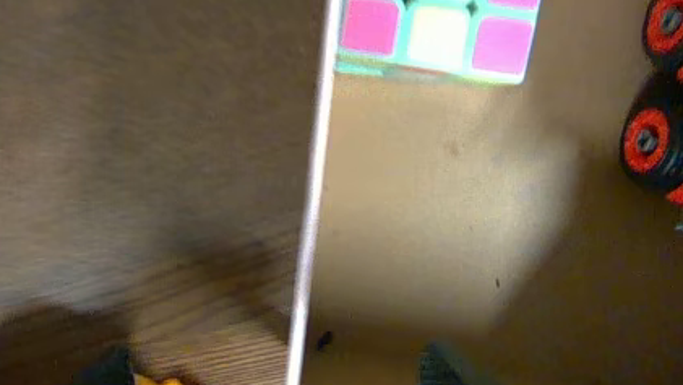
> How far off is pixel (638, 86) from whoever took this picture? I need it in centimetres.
21.8 cm.
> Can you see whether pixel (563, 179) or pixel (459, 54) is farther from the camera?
Pixel (563, 179).
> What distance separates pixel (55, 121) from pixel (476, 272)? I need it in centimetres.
18.8 cm.
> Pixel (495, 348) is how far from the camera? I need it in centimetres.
23.2 cm.
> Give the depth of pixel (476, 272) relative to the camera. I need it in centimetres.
22.7 cm.
